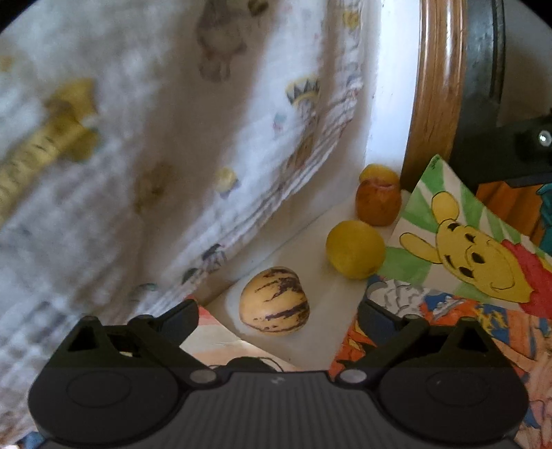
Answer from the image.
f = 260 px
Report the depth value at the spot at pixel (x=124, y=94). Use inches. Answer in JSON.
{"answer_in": 2.8}

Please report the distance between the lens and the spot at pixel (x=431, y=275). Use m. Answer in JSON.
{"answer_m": 0.253}

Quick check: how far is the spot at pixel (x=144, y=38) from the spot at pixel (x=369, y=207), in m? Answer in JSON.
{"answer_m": 0.302}

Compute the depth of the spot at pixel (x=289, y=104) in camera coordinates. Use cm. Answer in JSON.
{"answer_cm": 15.5}

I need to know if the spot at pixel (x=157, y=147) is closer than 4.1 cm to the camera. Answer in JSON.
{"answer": false}

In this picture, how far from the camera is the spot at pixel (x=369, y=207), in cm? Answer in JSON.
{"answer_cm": 31.3}

